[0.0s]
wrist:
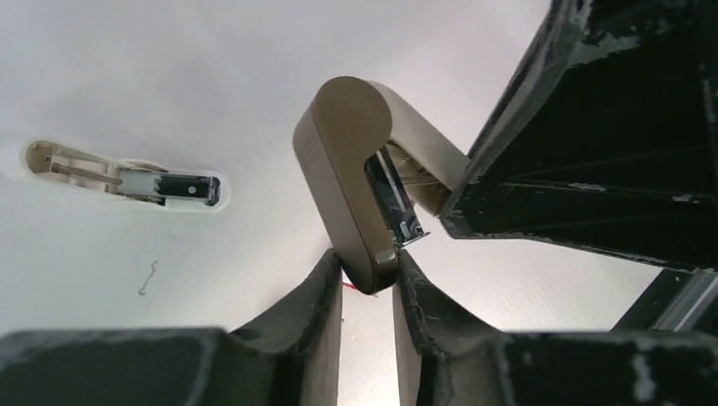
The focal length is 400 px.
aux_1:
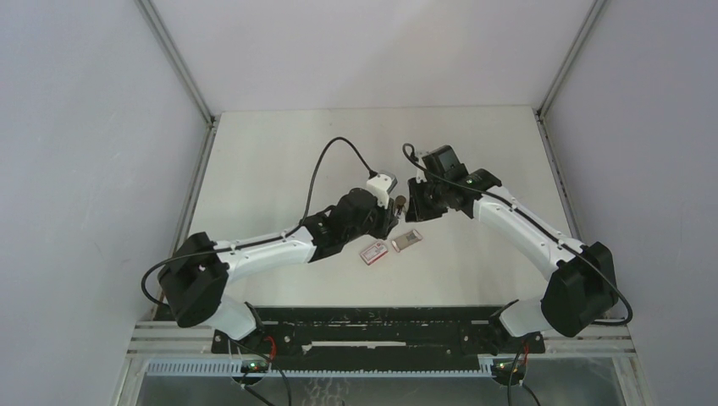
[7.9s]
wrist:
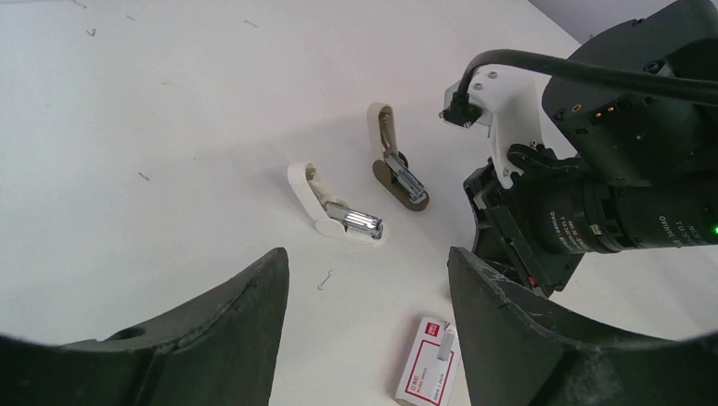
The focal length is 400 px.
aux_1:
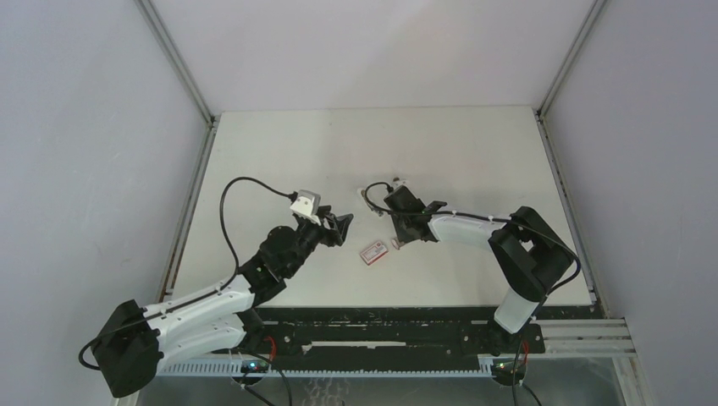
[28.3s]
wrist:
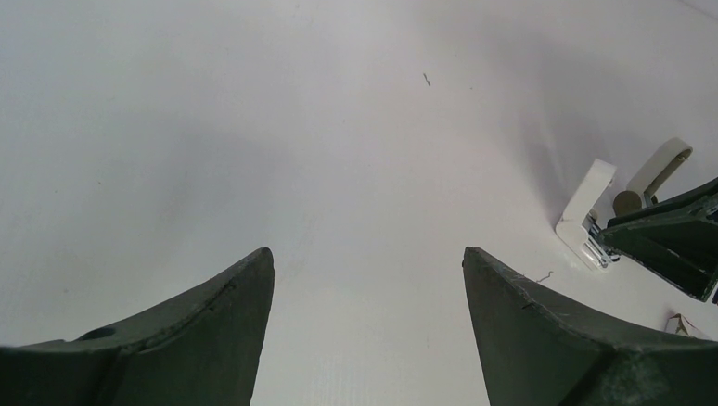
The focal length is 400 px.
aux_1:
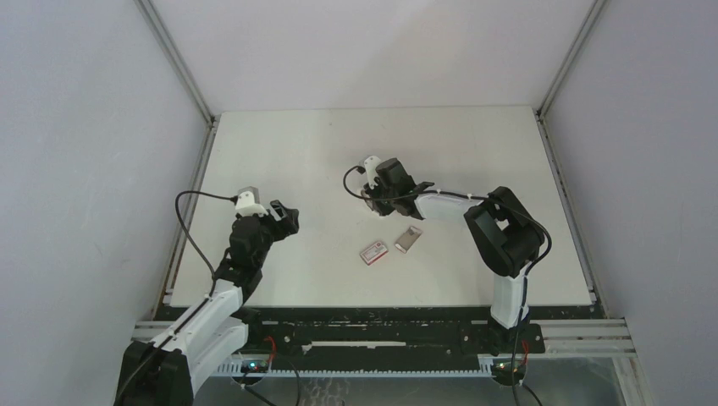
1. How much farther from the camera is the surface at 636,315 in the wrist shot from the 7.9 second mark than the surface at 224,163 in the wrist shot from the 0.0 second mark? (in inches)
3.7 in
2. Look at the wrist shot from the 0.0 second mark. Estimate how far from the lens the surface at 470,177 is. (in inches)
4.7 in
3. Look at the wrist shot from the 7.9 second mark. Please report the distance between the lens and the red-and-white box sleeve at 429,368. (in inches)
11.4 in
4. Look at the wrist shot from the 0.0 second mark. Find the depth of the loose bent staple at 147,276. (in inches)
9.8 in
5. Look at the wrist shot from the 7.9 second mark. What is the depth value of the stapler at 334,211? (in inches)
13.7 in
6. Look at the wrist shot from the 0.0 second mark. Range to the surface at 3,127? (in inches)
9.9 in
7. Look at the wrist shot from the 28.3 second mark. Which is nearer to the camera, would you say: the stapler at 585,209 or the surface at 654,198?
the stapler at 585,209
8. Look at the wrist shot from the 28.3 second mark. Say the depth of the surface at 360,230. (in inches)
10.5 in
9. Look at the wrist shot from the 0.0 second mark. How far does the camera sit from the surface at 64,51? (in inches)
10.5 in
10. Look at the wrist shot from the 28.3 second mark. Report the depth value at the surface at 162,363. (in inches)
2.8 in
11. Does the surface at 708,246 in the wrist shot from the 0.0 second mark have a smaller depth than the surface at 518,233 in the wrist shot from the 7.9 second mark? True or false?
true
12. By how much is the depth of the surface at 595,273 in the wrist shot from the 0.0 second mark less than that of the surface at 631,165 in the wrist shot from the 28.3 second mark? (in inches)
3.6 in
